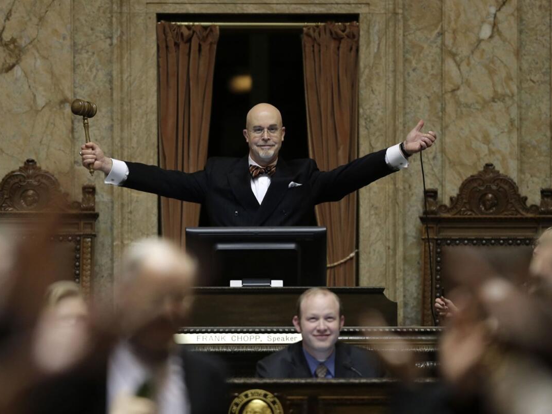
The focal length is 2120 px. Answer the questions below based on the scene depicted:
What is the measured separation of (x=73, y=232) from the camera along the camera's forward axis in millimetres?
18098

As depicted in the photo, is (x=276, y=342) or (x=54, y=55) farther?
(x=54, y=55)

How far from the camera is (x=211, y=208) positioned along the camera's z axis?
13849 mm

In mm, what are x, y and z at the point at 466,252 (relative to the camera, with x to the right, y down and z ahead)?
(409, 99, 4558)

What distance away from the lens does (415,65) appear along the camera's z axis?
19.2m

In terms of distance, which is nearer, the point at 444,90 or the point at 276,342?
the point at 276,342

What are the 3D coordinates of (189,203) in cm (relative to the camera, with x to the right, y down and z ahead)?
(-77, -3, 1889)

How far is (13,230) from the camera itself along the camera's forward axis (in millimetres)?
5656

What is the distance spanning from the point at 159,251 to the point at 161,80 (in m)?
14.6

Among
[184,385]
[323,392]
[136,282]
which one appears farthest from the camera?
[323,392]

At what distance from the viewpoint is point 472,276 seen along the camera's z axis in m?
4.48

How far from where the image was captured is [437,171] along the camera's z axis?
18994 mm

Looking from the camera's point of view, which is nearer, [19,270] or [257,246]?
[19,270]

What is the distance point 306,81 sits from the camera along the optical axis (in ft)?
63.1

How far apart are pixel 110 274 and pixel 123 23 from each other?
2.28 metres

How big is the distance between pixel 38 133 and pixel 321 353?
1029 cm

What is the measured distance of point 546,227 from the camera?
18235 mm

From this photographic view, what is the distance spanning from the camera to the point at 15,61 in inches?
746

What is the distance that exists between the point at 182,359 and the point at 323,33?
13865mm

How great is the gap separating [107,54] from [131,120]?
0.65 metres

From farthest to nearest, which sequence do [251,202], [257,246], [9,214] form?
1. [9,214]
2. [251,202]
3. [257,246]

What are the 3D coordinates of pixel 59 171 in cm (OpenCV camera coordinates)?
(-41, -7, 405)

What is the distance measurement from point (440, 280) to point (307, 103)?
2.31m
